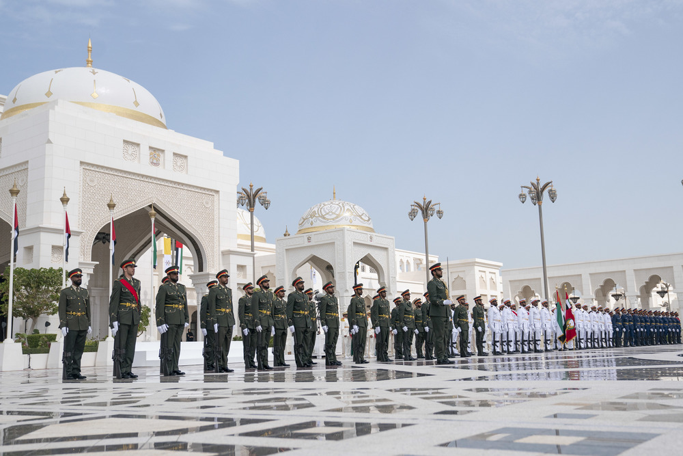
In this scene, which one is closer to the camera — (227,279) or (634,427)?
(634,427)

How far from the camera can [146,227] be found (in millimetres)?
25141

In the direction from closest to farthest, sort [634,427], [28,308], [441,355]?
1. [634,427]
2. [441,355]
3. [28,308]

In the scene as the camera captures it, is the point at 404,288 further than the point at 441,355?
Yes

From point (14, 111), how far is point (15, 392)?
16.4 m

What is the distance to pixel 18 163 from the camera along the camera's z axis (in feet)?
62.7

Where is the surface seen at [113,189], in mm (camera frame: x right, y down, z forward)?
(-7064, -1183, 19953)

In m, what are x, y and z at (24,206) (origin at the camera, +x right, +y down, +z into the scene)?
(-9.11, -0.63, 18.56)

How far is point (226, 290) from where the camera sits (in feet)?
35.1

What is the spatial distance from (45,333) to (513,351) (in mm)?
12401

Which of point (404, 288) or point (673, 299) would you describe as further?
point (673, 299)

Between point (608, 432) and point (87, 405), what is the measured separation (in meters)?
3.98

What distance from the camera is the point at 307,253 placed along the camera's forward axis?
26766mm

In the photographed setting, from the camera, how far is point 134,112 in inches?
858

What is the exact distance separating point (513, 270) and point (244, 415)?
133 feet

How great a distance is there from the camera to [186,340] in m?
33.2

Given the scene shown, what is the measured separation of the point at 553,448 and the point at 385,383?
394cm

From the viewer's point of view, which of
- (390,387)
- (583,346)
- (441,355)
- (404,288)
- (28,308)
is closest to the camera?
(390,387)

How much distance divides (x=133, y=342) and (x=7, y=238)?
16031 mm

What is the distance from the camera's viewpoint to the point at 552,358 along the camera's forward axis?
38.4 feet

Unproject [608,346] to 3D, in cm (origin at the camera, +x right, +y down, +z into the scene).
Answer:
(866, 385, 2091)

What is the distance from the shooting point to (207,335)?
35.1 ft

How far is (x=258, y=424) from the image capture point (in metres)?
3.57
